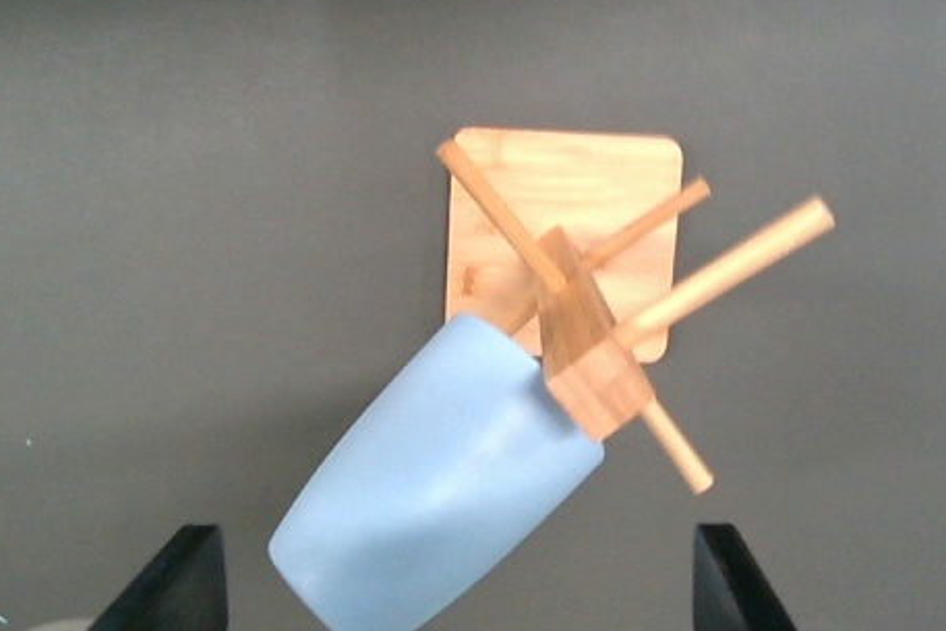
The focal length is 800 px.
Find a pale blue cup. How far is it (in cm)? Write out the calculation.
Position in the image: (464, 452)
Edges: (309, 607), (542, 374)
Size in the image = √((542 − 309)² + (607 − 374)²) = 330 px
True size ≈ 11.2 cm
Depth = focal length × true size ÷ size in the image = 800 × 11.2 ÷ 330 = 27.2 cm
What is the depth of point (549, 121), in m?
0.57
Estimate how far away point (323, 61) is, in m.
0.57
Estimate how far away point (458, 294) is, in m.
0.58
